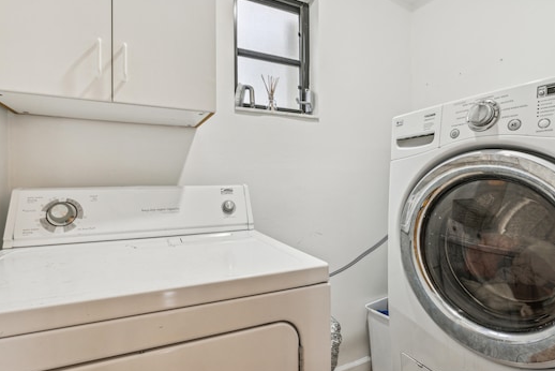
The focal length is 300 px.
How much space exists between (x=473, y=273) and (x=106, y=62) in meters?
1.31

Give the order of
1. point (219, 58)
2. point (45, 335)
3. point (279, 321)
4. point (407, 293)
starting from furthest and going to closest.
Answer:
1. point (219, 58)
2. point (407, 293)
3. point (279, 321)
4. point (45, 335)

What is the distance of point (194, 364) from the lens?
566 mm

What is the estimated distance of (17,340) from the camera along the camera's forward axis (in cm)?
47

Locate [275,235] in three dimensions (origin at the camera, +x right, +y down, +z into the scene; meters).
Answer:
(-0.01, 0.25, 1.48)

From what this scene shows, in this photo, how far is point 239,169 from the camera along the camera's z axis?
4.62 feet

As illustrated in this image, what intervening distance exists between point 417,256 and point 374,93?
1.11 metres

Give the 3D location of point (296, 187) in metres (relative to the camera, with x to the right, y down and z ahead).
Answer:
(0.10, 0.01, 1.55)

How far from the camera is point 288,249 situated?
33.0 inches

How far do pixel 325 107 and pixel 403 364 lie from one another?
1.23m

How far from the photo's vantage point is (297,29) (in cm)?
172

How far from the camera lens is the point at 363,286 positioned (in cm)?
170

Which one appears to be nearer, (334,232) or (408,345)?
(408,345)

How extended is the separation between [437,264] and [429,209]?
0.62 feet

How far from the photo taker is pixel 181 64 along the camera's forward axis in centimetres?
98

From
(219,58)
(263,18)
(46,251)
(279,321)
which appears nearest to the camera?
(279,321)

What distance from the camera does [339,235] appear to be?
165 cm

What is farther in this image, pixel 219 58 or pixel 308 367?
pixel 219 58

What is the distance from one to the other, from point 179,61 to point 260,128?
1.83 ft

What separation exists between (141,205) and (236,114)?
0.61 m

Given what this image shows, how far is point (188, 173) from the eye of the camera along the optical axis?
51.7 inches

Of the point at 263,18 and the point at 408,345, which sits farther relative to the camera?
the point at 263,18

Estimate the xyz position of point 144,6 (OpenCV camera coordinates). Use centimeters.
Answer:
(-41, -55, 93)
